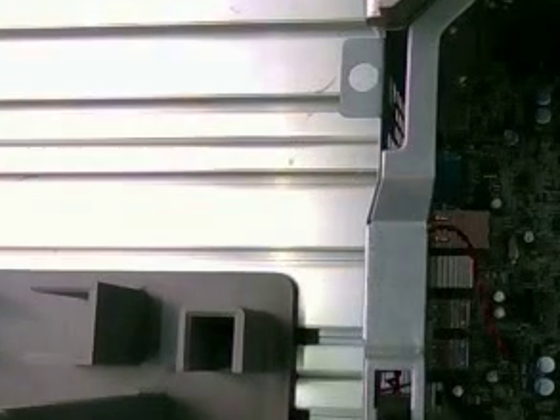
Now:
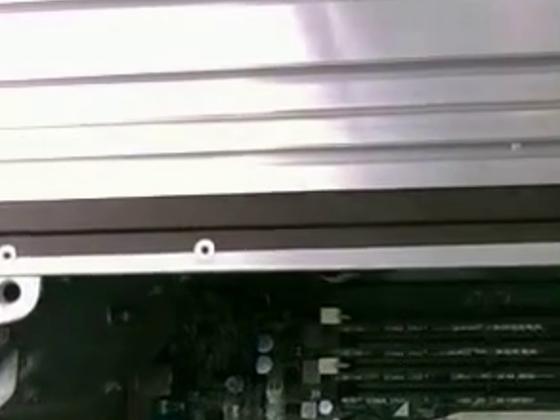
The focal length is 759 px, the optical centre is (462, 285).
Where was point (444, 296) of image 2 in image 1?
out of view
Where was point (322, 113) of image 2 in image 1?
out of view
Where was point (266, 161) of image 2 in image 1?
out of view
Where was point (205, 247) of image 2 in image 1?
out of view
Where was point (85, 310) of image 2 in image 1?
out of view
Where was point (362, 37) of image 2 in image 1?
out of view
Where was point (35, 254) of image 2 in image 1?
out of view
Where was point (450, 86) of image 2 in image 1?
out of view
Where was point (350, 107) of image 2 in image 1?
out of view
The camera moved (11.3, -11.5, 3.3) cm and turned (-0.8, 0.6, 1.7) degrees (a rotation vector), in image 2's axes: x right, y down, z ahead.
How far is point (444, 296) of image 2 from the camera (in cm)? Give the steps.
In image 1: out of view, so can't triangulate
Depth by eye ≈ 30.8 cm
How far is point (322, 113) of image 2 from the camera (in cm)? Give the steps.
In image 1: out of view, so can't triangulate
Depth by eye ≈ 34.0 cm
